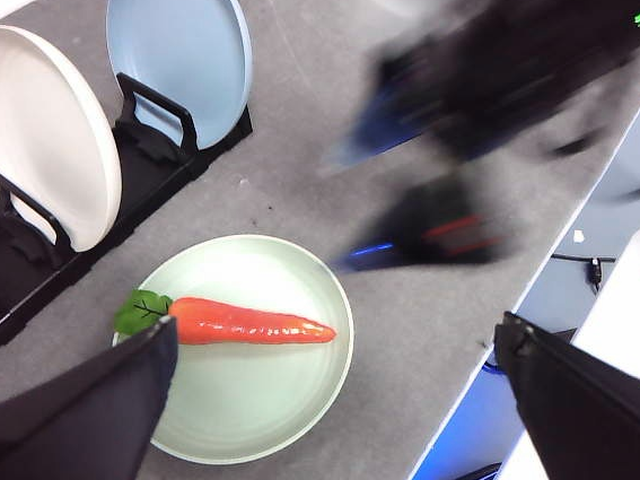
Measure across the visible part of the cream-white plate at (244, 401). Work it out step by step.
Physical size ≈ 19.7 cm
Edges: (240, 235), (258, 458)
Size in the image = √((258 - 240)² + (458 - 235)²) = 224 px
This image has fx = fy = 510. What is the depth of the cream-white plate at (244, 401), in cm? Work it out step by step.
Distance from the camera = focal length · physical size / size in the image = 510 · 19.7 / 224 = 44.9 cm
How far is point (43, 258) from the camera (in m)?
0.490
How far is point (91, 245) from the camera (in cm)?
46.3
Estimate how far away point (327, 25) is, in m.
0.717
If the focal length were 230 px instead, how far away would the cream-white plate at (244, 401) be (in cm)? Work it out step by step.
Distance from the camera = focal length · physical size / size in the image = 230 · 19.7 / 224 = 20.2 cm
